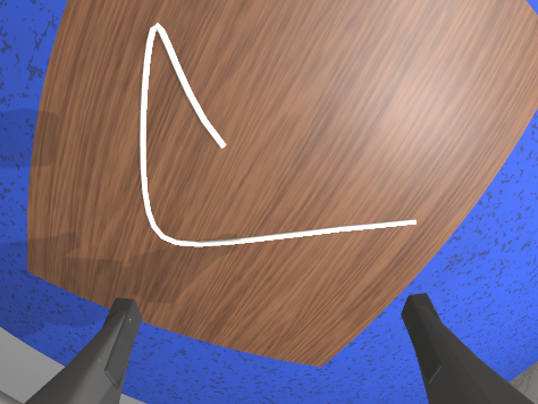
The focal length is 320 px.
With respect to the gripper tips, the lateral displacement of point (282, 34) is 7 millimeters right.
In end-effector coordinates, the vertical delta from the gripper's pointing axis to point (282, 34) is 91 millimeters up.
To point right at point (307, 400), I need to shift 49 millimeters right and 307 millimeters down.
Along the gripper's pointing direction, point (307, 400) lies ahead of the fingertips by 110 millimeters.
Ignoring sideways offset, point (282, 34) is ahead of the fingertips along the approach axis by 96 millimeters.
